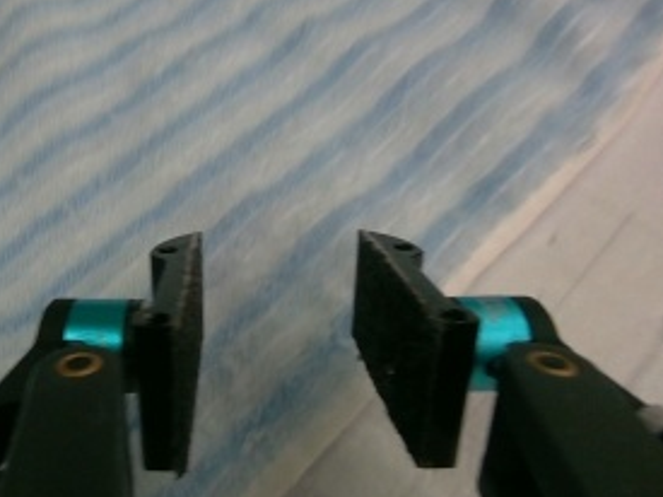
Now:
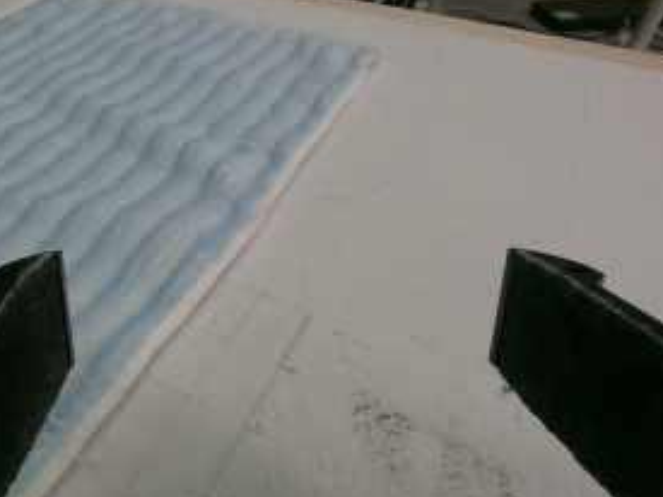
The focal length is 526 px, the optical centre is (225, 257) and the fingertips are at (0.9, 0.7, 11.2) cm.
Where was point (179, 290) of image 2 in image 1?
[517, 190]
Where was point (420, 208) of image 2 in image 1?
out of view
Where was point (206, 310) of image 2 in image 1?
[544, 226]
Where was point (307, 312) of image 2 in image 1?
out of view
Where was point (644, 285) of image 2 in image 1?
out of view
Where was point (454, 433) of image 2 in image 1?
out of view
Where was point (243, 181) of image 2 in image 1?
[606, 44]
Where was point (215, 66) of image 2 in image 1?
out of view
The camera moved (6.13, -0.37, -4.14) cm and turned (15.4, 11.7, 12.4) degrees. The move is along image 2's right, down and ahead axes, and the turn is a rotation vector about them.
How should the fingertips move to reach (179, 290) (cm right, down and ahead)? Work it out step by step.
Match in image 1: (517, 190)
Lens distortion: small
Corrected for the turn = (517, 190) rotated by (-15.4, -11.7, -12.4) degrees = (383, 286)
Parallax in x = 383 - 179 = 204 px
Pixels from centre = 383 - 225 = 158 px
Depth = (focal length * move right - pixels from centre * move ahead) / parallax = (526 * 6.13 - 158 * (-4.14)) / 204 = (3224.38 - (-654.12)) / 204 = 3878.5 / 204 = 19.0 cm
Right of the camera = (x - centre x) * depth / focal length = (179 - 225) * 19.0 / 526 = -1.7 cm
Down from the camera = (y - centre y) * depth / focal length = (290 - 257) * 19.0 / 526 = 1.2 cm
Offset = (right, down, depth) - fingertips = (-1.7, 1.2, 19.0) - (0.9, 0.7, 11.2) = (-2.6, 0.5, 7.8) cm
Would the fingertips close on that exact spot? no
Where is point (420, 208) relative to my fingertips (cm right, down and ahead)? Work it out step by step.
Match in image 1: out of view, so can't triangulate
Depth ~ 22.3 cm
Right of the camera = (x - centre x) * depth / focal length = (420 - 225) * 22.3 / 526 = 8.3 cm
Down from the camera = (y - centre y) * depth / focal length = (208 - 257) * 22.3 / 526 = -2.1 cm
Offset = (right, down, depth) - fingertips = (8.3, -2.1, 22.3) - (0.9, 0.7, 11.2) = (7.4, -2.8, 11.1) cm
Would the fingertips close on that exact spot? no
